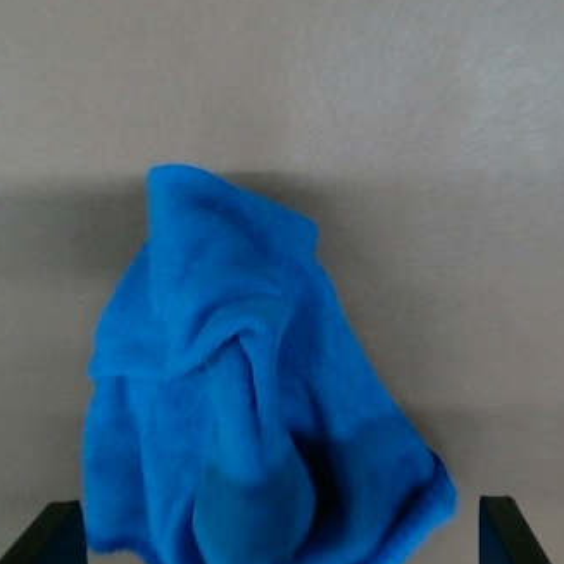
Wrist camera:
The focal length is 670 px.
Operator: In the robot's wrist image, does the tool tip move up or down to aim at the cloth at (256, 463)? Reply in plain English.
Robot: In the wrist camera image, pointing straight at the cloth at (256, 463) requires the gripper to move up.
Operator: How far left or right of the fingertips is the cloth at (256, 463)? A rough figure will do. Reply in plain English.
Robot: In the left-right direction, the cloth at (256, 463) is displaced from the claw by 6 mm to the left.
